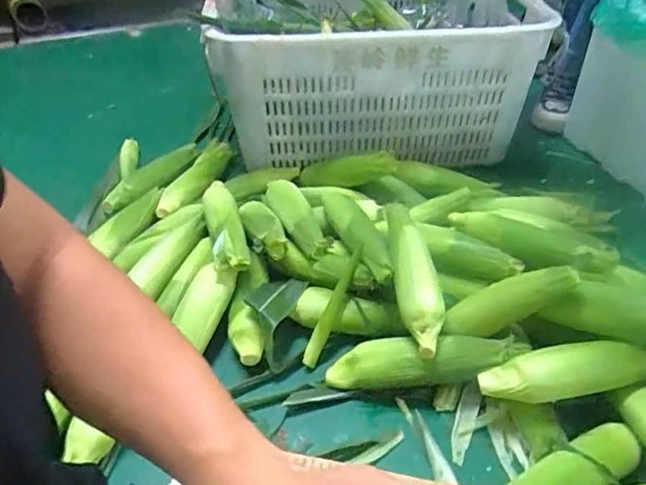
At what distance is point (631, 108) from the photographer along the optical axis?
1.057m

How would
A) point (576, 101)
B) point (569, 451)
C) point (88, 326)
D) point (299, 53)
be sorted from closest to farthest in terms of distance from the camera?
point (88, 326)
point (569, 451)
point (299, 53)
point (576, 101)

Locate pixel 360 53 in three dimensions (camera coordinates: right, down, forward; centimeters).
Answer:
(6.2, -31.6, 85.8)

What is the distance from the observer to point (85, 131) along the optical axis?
1636 millimetres

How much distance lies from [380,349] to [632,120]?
2.736 ft

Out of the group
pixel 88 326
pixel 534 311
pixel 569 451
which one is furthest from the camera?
pixel 534 311

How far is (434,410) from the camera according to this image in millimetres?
657

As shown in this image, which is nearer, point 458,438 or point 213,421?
point 213,421

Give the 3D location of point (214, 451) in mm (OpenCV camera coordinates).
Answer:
(-69, 133, 338)

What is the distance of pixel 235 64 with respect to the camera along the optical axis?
82.3 cm

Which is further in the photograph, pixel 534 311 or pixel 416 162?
pixel 416 162

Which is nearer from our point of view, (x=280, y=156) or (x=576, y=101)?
(x=280, y=156)

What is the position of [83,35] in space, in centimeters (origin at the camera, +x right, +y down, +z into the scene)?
(-72.5, -62.7, 159.5)

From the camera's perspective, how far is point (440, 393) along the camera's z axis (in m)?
0.655

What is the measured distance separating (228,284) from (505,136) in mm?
602

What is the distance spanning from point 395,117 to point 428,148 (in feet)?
0.333

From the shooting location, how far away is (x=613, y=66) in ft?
3.217

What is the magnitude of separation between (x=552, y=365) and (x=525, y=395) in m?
0.046

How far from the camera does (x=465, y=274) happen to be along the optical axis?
2.327 feet

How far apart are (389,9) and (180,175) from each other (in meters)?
0.522

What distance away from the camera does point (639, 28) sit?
85.9cm

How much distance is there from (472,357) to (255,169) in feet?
1.845

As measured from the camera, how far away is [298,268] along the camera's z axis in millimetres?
767
